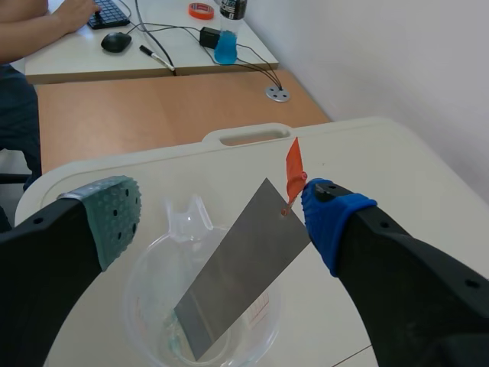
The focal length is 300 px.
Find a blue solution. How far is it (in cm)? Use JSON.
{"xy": [225, 53], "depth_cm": 87.9}
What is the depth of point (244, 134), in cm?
42.3
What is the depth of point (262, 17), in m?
1.016
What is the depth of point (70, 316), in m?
0.234
